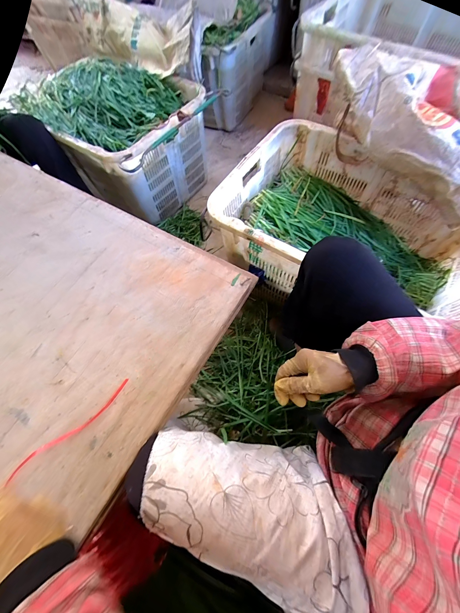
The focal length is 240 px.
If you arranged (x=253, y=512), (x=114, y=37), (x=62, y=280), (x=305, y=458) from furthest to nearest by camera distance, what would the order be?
(x=114, y=37) → (x=62, y=280) → (x=305, y=458) → (x=253, y=512)

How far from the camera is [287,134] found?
0.740 metres

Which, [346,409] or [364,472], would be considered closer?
[364,472]

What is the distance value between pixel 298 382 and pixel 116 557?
1.266 feet

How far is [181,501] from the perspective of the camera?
11.59 inches

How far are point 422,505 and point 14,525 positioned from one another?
38.4 centimetres

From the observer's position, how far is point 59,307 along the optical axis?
0.476 metres

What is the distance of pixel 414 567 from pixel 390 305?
0.337 m

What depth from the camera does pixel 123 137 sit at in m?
0.833

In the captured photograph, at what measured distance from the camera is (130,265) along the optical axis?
0.502m

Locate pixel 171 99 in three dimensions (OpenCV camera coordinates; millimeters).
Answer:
(-216, -760, 886)

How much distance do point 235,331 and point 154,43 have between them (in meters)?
1.083

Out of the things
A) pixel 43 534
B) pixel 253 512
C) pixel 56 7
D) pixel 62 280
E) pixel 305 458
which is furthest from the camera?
pixel 56 7

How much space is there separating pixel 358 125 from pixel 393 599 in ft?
2.773

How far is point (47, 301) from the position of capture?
0.484 m

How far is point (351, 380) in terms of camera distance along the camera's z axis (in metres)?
0.312

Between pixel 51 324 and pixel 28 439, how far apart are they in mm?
194

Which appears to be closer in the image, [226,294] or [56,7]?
[226,294]

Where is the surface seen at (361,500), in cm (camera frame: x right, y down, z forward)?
(16.9, 25.0, 31.0)

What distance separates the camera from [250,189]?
29.12 inches

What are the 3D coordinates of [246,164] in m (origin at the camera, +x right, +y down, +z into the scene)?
(0.047, -0.395, 0.672)

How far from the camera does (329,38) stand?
0.748 meters
